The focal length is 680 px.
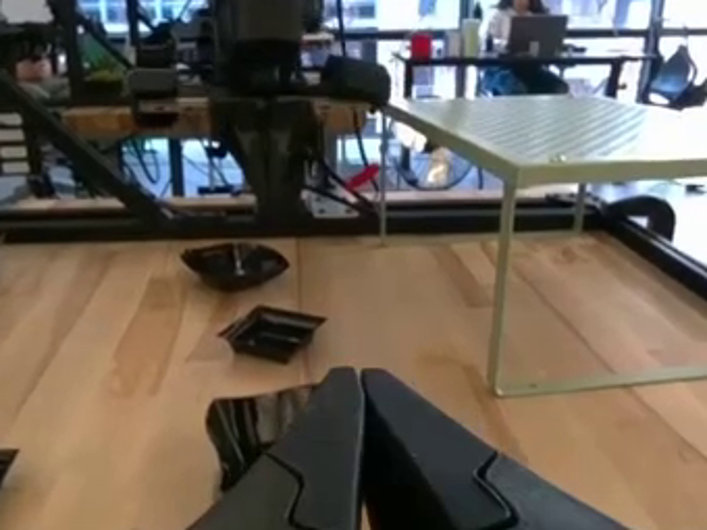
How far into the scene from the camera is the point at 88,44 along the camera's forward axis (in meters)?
1.953

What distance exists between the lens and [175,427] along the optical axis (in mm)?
404

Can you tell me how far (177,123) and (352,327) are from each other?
0.205m

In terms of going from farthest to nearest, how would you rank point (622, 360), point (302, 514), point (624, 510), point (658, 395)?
point (622, 360), point (658, 395), point (624, 510), point (302, 514)

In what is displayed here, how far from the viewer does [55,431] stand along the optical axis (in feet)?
1.298

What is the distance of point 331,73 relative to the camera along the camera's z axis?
0.484m

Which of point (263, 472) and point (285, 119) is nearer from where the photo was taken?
point (263, 472)

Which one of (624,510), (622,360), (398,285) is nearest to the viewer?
(624,510)

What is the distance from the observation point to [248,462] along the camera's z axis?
1.141ft

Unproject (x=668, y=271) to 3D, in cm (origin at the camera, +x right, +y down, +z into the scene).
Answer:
(29.8, 0.7, 66.0)

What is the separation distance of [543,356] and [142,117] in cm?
33.3

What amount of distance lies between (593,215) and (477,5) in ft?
11.777

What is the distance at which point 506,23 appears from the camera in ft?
12.837

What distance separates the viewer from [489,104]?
2.070ft

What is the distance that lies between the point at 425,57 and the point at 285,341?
380.5 centimetres

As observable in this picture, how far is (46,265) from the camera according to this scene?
2.195ft

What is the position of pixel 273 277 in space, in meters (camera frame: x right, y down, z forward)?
(-0.076, 0.012, 0.637)

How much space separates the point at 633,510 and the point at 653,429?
0.083 meters

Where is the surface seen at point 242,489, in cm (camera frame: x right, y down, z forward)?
(-1.1, 2.2, 6.5)

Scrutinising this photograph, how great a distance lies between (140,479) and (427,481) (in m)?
0.326

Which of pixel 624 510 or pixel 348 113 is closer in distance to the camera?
pixel 624 510

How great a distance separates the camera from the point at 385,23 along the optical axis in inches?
161.86

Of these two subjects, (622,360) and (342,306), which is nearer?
(622,360)
